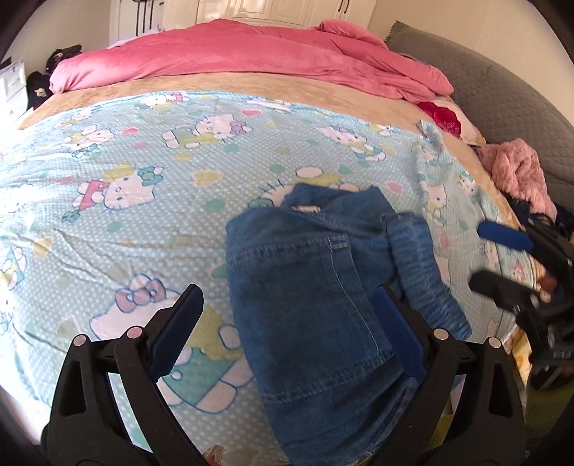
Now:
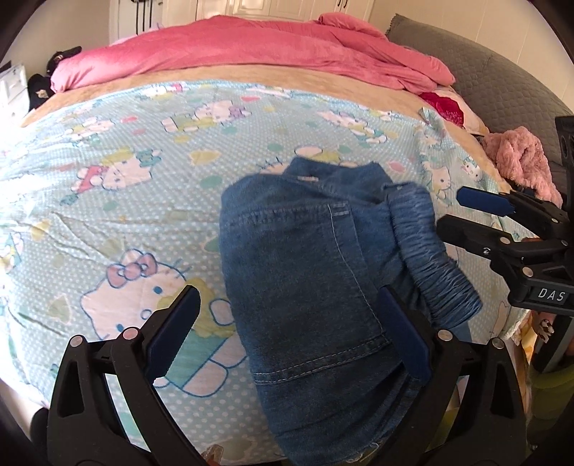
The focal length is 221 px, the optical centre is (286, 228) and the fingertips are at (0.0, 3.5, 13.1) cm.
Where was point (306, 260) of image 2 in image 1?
[308, 291]
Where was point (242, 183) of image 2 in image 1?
[247, 215]
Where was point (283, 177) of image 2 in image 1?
[286, 209]
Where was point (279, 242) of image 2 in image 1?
[282, 275]
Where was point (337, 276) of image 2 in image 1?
[336, 304]
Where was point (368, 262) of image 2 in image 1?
[366, 290]
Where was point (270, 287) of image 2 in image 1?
[274, 318]
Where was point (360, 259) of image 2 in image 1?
[358, 287]
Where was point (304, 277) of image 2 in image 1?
[305, 307]
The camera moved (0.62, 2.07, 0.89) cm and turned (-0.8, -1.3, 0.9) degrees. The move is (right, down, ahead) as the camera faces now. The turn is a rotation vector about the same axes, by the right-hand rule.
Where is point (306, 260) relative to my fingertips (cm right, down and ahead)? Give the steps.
Match in image 1: (308, 291)
Lens distortion: too large to triangulate
Estimated depth ≈ 12.8 cm
Right of the camera = (x − centre x) × depth / focal length = (306 − 286) × 12.8 / 221 = 1.2 cm
Down from the camera = (y − centre y) × depth / focal length = (260 − 228) × 12.8 / 221 = 1.9 cm
From the fingertips = (right, down, depth) − fingertips = (1.2, 1.9, 12.8) − (0.0, 3.5, 13.1) = (1.2, -1.6, -0.3) cm
Would closing now pinch that exact spot? maybe
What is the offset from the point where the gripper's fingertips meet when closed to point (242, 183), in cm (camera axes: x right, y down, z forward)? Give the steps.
Match in image 1: (247, 215)
Lens distortion: small
Corrected for the turn = (247, 215) rotated by (0.8, 1.3, -0.9) degrees = (252, 213)
Shift in y = 213 − 183 = 30 px
Pixels from centre = 213 − 228 = -15 px
Depth = (focal length × move down − pixels from centre × move ahead) / shift = (221 × 2.07 − (-15) × 0.89) / 30 = (457.47 − (-13.35)) / 30 = 470.82 / 30 = 15.7 cm
Right of the camera ≈ -3.3 cm
Down from the camera ≈ -3.3 cm
From the fingertips = (right, down, depth) − fingertips = (-3.3, -3.3, 15.7) − (0.0, 3.5, 13.1) = (-3.3, -6.8, 2.6) cm
Would closing now pinch that exact spot? no
